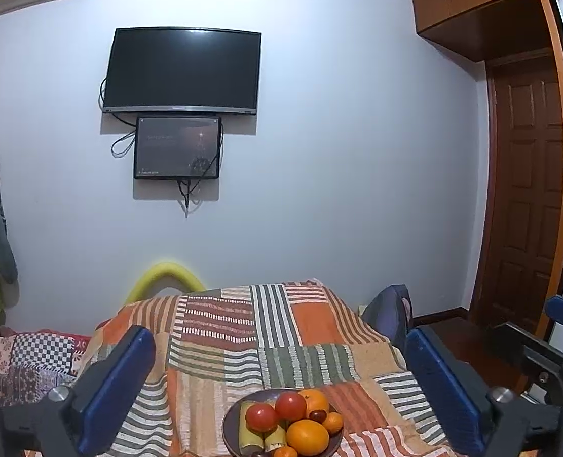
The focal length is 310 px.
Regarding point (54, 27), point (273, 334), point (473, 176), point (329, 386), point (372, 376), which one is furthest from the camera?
point (473, 176)

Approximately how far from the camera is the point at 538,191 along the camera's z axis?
1.499 m

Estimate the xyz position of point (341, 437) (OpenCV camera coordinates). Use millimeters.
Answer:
(93, 323, 398)

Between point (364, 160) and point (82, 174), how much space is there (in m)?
1.475

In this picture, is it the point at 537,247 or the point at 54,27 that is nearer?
the point at 54,27

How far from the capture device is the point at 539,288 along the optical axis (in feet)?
4.804

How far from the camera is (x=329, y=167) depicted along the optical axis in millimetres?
1616

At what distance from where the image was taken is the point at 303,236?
1.636 m

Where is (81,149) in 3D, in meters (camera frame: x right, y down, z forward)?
(-0.952, -0.387, 1.231)

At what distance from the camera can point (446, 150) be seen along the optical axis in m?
1.854

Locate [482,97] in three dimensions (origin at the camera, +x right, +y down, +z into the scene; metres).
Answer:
(1.536, -1.021, 1.871)

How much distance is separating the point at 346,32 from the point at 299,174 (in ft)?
2.981

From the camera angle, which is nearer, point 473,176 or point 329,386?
point 329,386

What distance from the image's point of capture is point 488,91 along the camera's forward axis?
1.809m

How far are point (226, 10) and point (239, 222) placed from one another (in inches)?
44.51

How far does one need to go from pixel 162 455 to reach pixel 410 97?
204.0 centimetres

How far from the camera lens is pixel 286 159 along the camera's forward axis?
5.056 feet

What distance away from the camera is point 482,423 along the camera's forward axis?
0.061 meters

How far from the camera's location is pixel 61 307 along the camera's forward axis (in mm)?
1292

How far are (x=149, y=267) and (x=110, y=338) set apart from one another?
2.753 ft

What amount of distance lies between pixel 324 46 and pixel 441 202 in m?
1.248

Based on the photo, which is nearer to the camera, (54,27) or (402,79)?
(54,27)

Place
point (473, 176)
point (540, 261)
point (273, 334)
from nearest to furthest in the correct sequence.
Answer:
point (273, 334) → point (540, 261) → point (473, 176)
